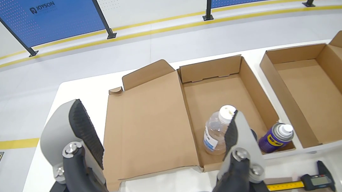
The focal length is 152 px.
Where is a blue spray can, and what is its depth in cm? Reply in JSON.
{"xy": [274, 138], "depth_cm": 31.7}
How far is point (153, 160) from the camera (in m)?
0.381
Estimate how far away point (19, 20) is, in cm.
205.0
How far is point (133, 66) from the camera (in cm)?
186.5
